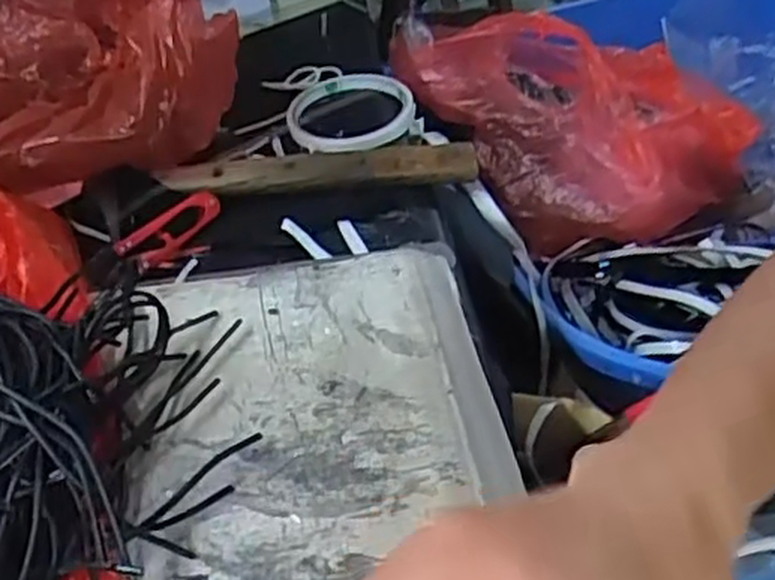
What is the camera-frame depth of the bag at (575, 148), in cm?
75.2
